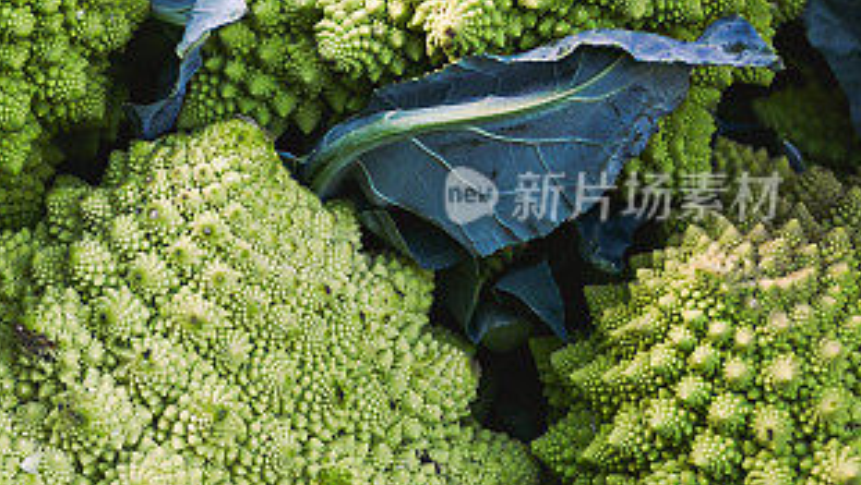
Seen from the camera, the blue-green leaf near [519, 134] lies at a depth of 55.8 centimetres.
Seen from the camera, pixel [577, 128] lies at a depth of 55.8 centimetres.
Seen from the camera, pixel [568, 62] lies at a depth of 55.4 centimetres.
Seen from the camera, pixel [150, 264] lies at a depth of 55.4 centimetres.
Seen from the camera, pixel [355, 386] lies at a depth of 56.6 centimetres.
